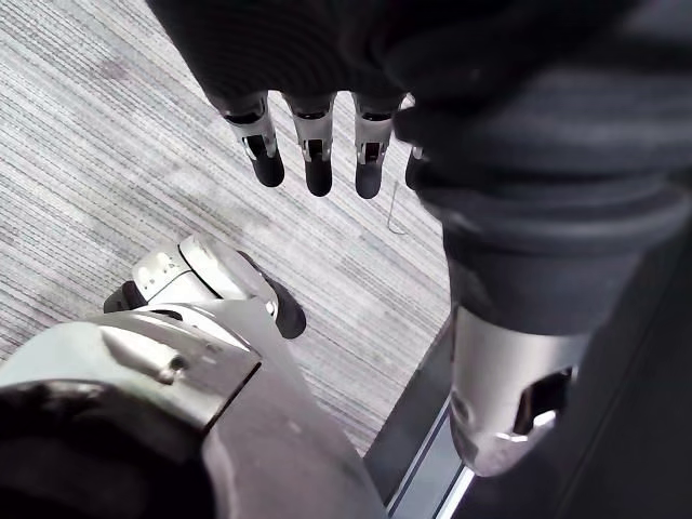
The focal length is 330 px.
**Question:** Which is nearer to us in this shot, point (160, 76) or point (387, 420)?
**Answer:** point (160, 76)

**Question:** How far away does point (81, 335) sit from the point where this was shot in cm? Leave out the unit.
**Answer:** 9.5

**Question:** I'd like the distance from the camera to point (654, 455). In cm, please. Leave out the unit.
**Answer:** 54.6

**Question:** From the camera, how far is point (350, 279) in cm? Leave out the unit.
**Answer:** 61.9

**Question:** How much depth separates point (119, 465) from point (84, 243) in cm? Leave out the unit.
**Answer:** 41.9

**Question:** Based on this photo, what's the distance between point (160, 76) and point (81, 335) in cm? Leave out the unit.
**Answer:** 57.4

